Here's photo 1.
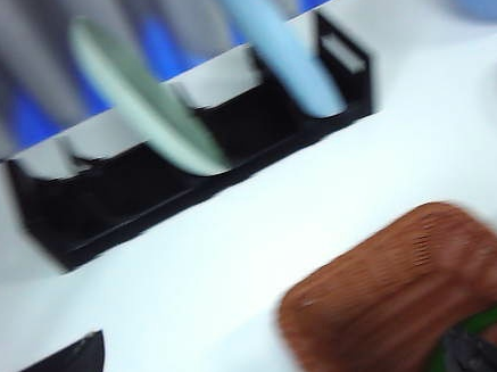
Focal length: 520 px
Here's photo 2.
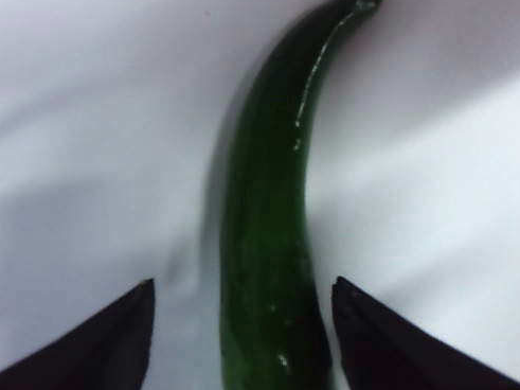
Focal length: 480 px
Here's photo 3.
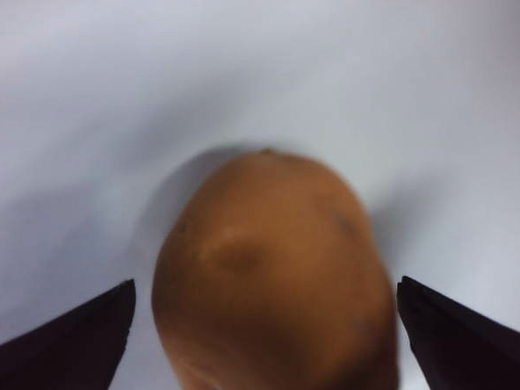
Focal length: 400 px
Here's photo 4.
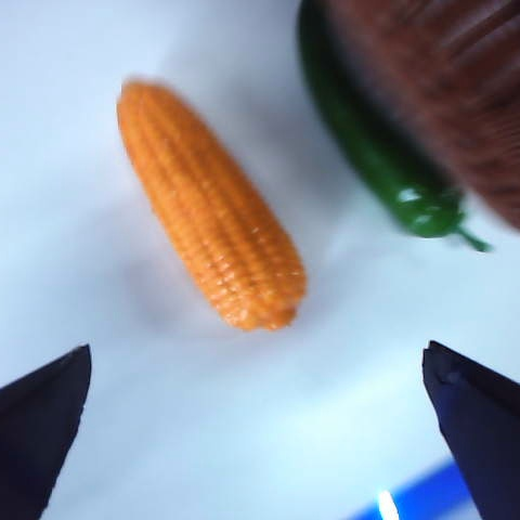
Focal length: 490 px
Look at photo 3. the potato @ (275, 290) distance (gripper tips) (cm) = 2
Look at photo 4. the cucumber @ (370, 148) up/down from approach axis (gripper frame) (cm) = 4 up
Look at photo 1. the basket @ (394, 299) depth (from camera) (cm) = 47
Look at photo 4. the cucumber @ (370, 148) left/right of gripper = right
